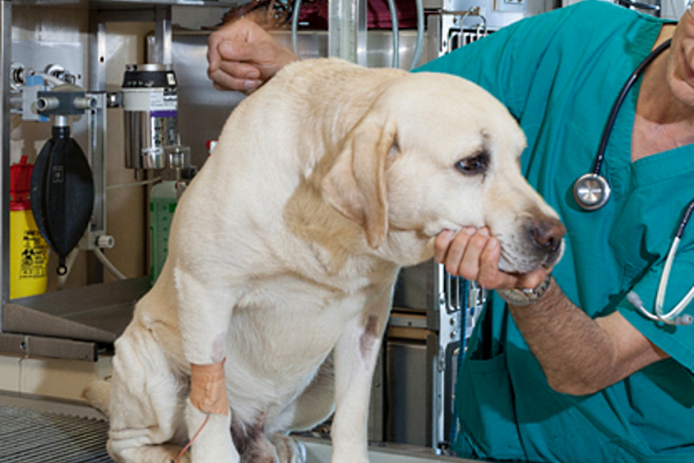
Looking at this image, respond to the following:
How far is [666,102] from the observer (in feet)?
3.78

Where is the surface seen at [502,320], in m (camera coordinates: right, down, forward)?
(0.23, 0.13, 1.31)

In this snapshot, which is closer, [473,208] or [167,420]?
[473,208]

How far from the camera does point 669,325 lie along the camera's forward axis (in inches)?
42.5

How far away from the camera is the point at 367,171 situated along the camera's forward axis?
0.82 meters

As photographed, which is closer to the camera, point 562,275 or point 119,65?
point 562,275

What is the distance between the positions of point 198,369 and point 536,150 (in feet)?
1.83

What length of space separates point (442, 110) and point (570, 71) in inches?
17.9

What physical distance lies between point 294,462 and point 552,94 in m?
0.61

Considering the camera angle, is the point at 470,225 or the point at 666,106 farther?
the point at 666,106

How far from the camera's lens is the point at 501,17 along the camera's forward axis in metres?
1.95

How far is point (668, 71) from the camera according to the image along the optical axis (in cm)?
108

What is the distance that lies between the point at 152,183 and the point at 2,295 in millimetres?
737

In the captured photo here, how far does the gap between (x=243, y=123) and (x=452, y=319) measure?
104cm

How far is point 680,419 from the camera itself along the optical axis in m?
1.17

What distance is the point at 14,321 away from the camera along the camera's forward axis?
187 centimetres

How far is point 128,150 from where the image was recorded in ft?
6.51

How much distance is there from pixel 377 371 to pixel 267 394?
0.84 m

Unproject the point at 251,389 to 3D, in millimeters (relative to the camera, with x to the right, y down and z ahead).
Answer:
(-122, 202, 1153)

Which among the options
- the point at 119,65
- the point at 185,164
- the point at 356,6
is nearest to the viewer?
the point at 356,6

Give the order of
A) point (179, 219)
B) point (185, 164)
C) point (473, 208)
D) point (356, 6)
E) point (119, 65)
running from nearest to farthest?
point (473, 208), point (179, 219), point (356, 6), point (185, 164), point (119, 65)

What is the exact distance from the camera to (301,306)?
3.40 feet

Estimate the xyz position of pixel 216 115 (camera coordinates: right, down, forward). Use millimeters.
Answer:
(-336, -297, 2324)
